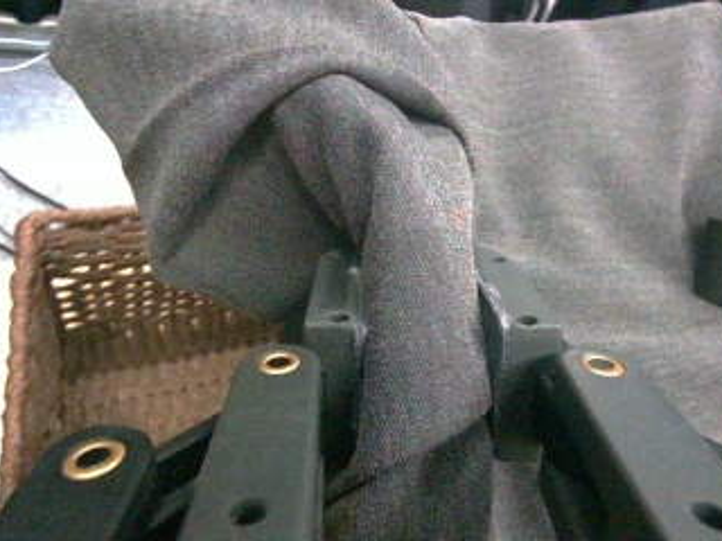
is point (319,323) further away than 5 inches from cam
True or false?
false
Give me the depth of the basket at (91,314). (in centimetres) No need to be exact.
35 centimetres
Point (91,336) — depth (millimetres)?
356 millimetres
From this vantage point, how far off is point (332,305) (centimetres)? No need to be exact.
8 centimetres
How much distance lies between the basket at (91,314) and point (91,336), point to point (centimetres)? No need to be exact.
2 centimetres
